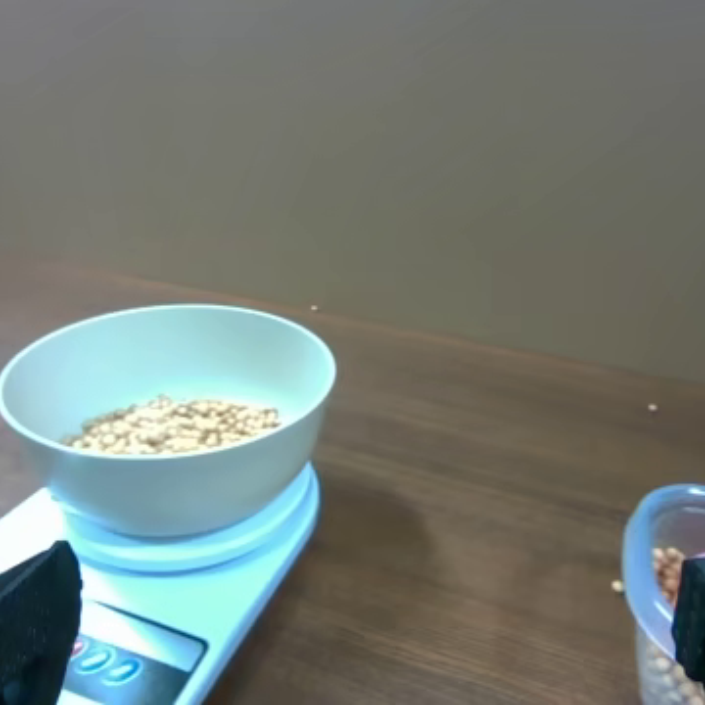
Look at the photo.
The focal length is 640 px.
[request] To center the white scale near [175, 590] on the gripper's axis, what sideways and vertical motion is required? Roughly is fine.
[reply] 10 cm left; 16 cm down
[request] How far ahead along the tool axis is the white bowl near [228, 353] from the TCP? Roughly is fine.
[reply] 30 cm
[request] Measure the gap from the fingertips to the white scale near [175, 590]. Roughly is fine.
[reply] 24 cm
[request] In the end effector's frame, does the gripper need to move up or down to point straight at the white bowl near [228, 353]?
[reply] Down
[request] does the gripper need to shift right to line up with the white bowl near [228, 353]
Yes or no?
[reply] No
